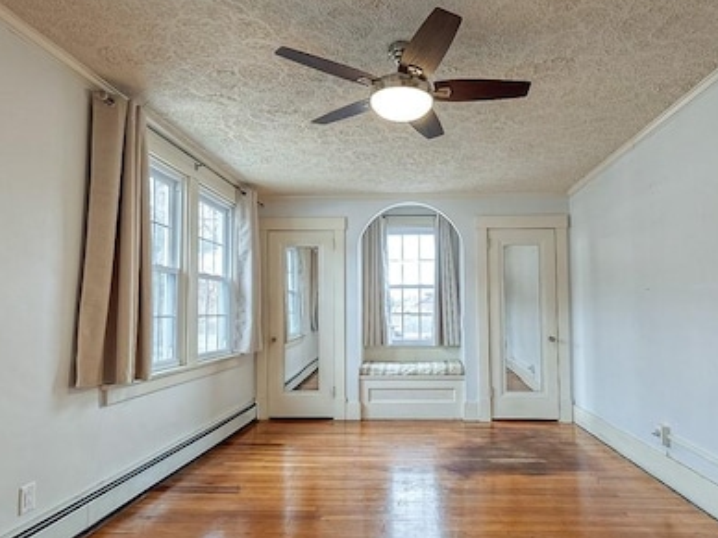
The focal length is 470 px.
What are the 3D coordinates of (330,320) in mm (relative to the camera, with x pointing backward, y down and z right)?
(-5111, 573, -278)

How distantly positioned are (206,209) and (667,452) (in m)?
3.97

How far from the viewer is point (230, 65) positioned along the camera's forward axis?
99.1 inches

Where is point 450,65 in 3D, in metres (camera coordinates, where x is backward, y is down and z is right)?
(-2.43, -1.03, 0.48)

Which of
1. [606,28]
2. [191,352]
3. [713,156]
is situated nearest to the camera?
[606,28]

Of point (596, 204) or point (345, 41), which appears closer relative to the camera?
point (345, 41)

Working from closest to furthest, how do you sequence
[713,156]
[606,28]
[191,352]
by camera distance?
[606,28]
[713,156]
[191,352]

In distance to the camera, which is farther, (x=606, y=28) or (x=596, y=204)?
(x=596, y=204)

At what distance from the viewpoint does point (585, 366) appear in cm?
436

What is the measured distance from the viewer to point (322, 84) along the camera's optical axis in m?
2.65

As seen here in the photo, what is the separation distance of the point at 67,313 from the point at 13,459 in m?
0.70

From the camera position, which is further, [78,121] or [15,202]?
[78,121]

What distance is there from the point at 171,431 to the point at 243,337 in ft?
4.33

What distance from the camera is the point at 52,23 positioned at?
88.8 inches

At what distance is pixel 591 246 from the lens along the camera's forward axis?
13.9 ft

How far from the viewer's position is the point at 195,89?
2.80m

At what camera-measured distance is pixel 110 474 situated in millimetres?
2745

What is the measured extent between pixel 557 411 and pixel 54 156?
4632 millimetres

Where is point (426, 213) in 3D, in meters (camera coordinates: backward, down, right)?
(-6.48, -0.74, 0.96)

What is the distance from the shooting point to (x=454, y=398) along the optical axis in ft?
16.0

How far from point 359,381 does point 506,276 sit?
193cm

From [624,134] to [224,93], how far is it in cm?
269

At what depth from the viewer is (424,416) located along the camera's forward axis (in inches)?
193
